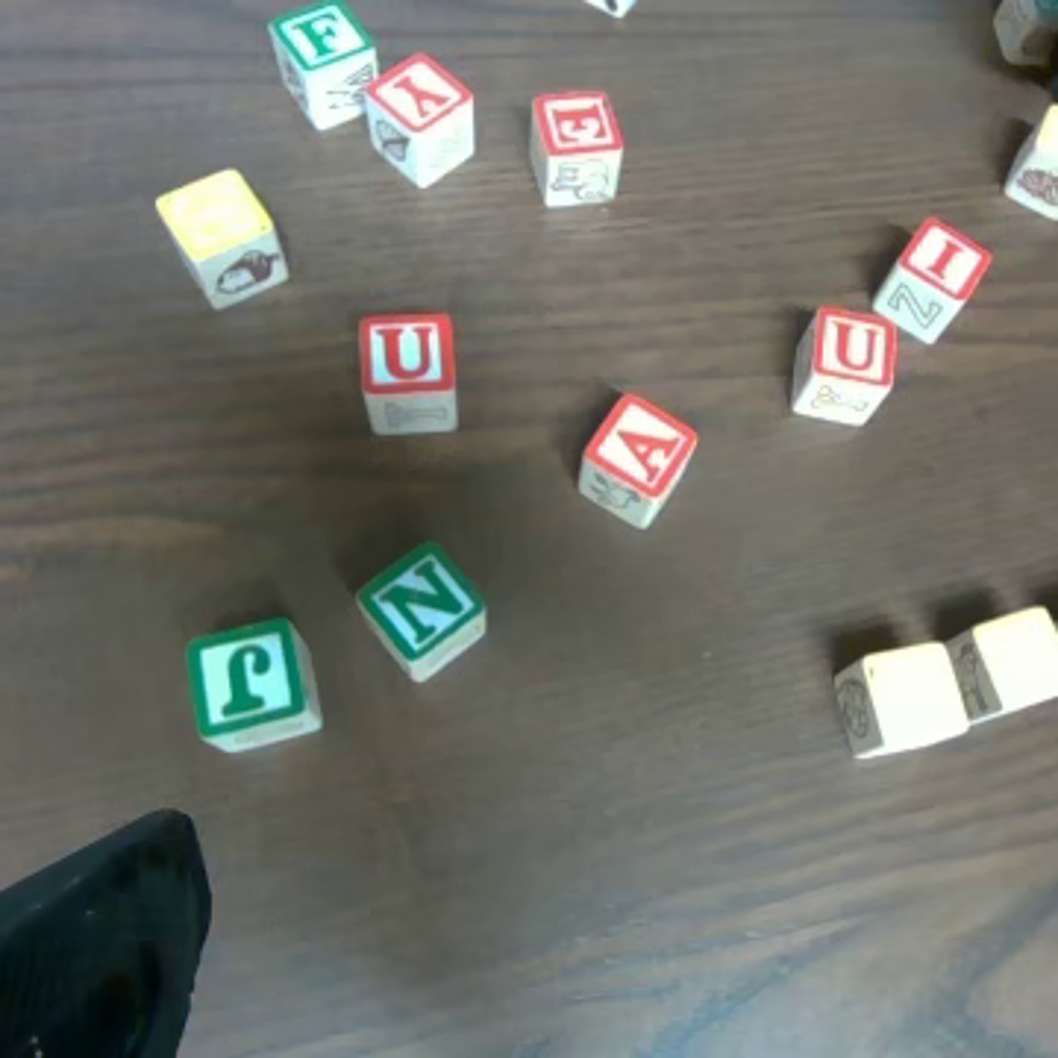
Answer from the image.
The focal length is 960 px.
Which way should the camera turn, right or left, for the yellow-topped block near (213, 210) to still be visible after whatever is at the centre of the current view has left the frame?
left
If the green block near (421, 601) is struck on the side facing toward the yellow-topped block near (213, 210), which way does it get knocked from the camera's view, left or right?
right
